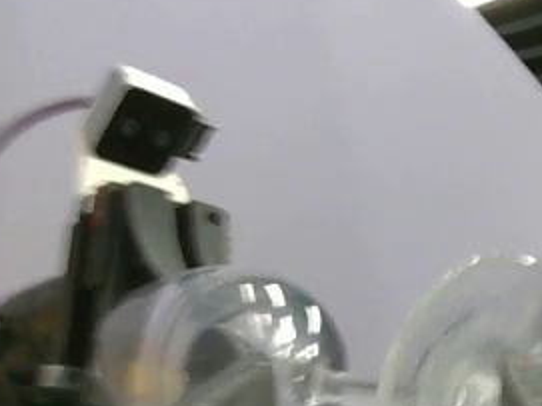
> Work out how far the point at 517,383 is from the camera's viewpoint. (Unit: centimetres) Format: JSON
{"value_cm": 11.9}
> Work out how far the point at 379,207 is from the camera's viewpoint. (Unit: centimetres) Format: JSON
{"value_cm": 85.9}
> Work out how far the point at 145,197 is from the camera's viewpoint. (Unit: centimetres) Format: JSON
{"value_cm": 36.8}
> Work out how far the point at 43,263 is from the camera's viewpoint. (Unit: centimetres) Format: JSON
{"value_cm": 84.5}
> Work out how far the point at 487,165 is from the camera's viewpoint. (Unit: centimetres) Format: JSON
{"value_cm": 86.6}
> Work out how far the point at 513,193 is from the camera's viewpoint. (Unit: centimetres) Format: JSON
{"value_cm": 87.3}
